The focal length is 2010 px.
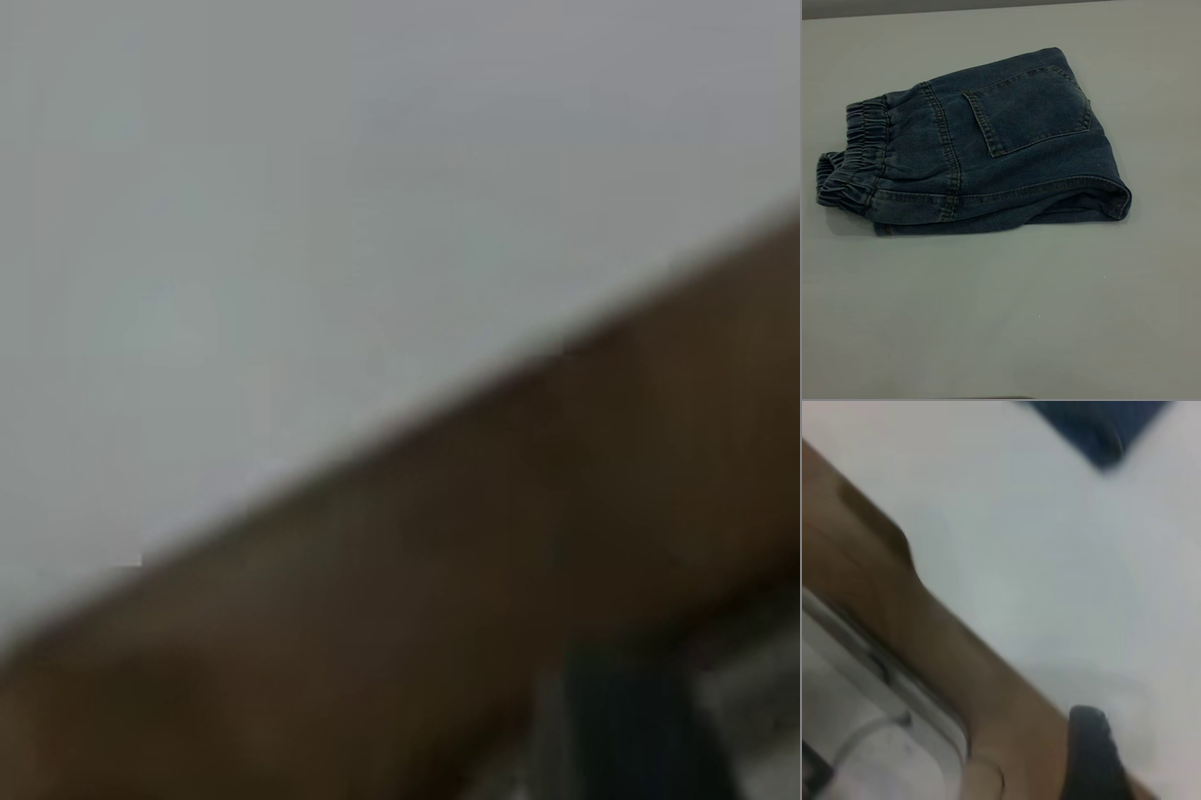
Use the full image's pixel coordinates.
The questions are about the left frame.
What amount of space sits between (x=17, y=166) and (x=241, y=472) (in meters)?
0.08

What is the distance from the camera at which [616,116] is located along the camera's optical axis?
44.4 centimetres

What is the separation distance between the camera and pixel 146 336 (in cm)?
42.1

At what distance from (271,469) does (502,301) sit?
6.1cm

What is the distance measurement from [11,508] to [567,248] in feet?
0.43

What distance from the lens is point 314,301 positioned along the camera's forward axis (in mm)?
427

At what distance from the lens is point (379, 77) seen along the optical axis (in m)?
0.44

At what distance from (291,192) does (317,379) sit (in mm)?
41

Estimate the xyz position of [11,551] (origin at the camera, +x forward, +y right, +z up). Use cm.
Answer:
(41.0, -8.0, -3.1)

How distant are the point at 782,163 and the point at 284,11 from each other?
0.11m

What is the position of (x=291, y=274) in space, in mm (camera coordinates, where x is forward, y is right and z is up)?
(428, -23, 27)

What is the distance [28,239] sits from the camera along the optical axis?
422 mm

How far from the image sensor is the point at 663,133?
1.461 ft

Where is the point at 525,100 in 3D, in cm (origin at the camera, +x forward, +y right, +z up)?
(44.2, 2.7, 6.5)

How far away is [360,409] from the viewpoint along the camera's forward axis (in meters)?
0.42

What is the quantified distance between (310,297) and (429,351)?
0.090 ft

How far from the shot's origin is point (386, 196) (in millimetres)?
433

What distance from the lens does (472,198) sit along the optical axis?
43.6 centimetres

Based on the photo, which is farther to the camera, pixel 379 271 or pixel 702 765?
pixel 379 271
